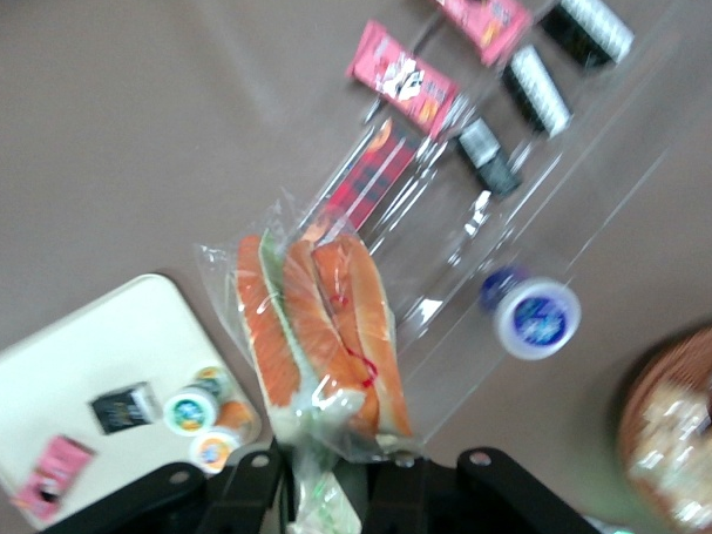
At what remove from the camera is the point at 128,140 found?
1.786ft

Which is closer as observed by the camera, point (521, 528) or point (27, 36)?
point (521, 528)

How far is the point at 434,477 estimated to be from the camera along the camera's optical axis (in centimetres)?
10.1

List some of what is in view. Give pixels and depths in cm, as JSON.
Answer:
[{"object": "sandwich", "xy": [313, 336], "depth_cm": 12.9}]

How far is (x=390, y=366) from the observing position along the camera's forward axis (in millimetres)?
131

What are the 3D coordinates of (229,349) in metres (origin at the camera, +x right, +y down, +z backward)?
(-0.167, 0.108, -0.596)

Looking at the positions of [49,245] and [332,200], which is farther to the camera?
[49,245]

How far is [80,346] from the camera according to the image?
597 mm

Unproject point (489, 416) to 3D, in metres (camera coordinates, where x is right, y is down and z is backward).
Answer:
(0.179, 0.199, -0.604)

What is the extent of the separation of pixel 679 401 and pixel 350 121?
1.717 ft

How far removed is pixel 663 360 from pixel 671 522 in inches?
8.58

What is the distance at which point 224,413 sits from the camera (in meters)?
0.567

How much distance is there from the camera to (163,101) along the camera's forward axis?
1.752 feet

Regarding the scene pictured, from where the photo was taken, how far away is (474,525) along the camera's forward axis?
9.1cm

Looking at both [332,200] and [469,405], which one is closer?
[332,200]

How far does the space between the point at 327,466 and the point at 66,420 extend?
658mm

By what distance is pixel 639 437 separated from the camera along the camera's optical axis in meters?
0.557

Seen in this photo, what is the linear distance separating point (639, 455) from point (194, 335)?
584 mm
